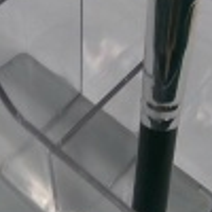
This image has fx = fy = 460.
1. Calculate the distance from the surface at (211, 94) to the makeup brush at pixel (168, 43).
4.3 centimetres.
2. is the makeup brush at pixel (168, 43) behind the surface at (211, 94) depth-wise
No.
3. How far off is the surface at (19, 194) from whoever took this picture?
20.3 centimetres.
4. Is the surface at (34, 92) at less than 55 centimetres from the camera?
Yes.
